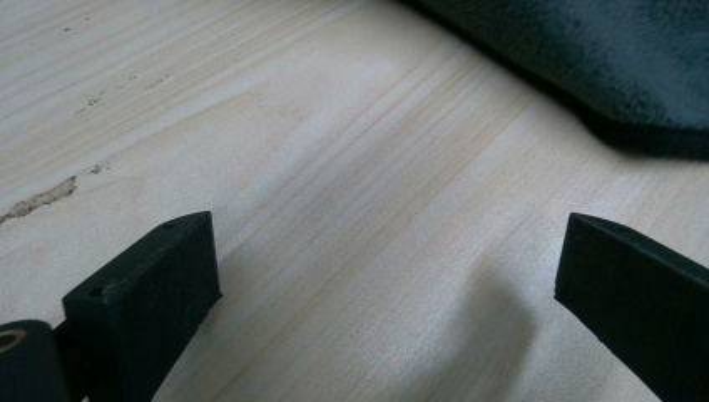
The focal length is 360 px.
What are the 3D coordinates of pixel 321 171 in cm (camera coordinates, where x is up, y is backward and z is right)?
(1.0, -11.7, -1.1)

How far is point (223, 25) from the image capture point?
0.447 feet

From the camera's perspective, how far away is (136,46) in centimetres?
12.9

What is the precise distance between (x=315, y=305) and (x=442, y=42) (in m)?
0.11

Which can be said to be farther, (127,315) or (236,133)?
(236,133)

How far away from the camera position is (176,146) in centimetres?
11.6

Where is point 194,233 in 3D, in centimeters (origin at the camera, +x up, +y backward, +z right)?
(-0.7, -7.5, -3.3)

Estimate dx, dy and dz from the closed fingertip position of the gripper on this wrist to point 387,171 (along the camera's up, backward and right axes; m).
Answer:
(0.017, -0.006, 0.001)

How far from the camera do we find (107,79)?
122 millimetres

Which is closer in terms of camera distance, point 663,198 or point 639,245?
point 639,245

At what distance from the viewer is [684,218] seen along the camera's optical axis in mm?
122

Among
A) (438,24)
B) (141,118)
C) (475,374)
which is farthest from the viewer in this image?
(438,24)

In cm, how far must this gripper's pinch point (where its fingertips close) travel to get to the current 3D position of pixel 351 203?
1.2

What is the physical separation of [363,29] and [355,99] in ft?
0.11

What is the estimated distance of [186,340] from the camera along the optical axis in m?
0.07

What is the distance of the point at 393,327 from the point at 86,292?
0.07m

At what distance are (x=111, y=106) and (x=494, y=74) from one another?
13.7 centimetres

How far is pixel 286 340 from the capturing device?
0.10 m

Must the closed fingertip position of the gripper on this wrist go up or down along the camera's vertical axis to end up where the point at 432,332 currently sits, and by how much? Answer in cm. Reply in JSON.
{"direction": "down", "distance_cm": 2.9}

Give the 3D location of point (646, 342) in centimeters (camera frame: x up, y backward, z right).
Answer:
(-2.6, -6.7, 5.4)

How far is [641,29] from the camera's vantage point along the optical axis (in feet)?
0.46

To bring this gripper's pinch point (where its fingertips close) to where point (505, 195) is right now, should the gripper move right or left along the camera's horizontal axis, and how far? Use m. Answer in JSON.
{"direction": "right", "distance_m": 0.040}

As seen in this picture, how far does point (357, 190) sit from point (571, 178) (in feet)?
0.24

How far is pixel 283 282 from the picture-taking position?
103 millimetres

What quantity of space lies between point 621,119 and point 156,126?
16.2 cm

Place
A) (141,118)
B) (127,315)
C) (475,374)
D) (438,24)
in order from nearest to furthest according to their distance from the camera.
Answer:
(127,315), (475,374), (141,118), (438,24)

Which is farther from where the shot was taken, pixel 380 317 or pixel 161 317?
pixel 380 317
